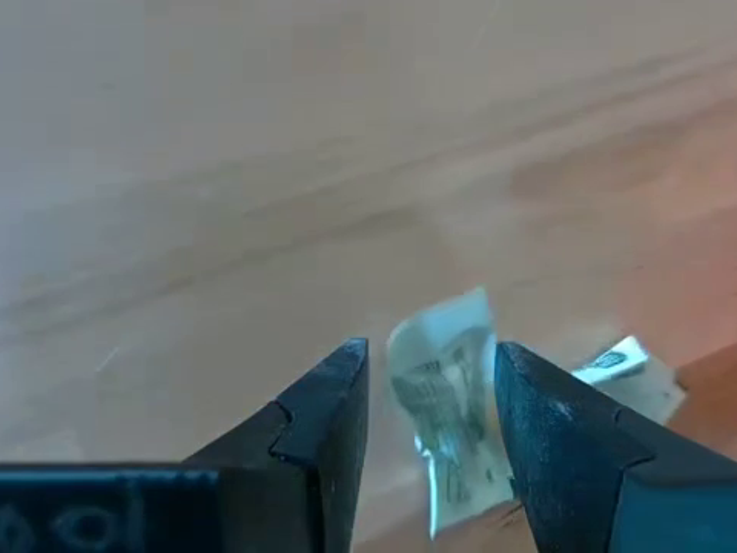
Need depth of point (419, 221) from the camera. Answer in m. Around 0.118 m.
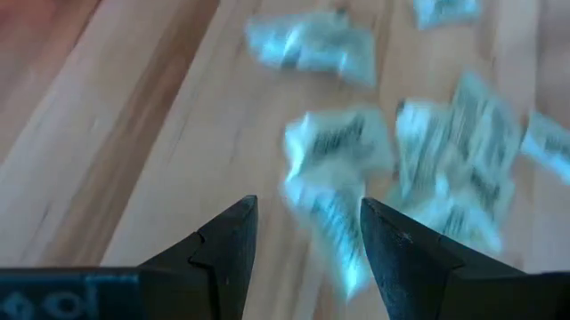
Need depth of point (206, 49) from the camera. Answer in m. Around 0.136 m.
